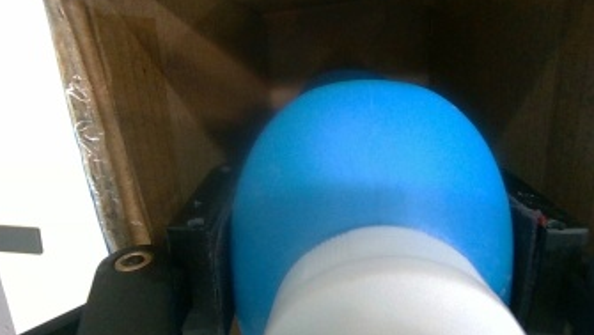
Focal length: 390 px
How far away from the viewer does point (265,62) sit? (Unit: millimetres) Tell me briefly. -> From where the picture was taken, point (265,62) is about 204 mm away.
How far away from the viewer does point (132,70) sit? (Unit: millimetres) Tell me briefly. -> From where the picture was taken, point (132,70) is about 83 mm away.
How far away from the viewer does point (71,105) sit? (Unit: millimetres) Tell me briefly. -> From where the picture was taken, point (71,105) is about 70 mm away.
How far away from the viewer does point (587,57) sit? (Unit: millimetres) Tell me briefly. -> From where the picture was taken, point (587,57) is about 79 mm away.
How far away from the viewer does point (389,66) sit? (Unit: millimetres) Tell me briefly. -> From where the picture was taken, point (389,66) is about 210 mm away.
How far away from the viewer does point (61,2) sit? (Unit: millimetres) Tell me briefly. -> From where the picture was taken, point (61,2) is about 65 mm away.
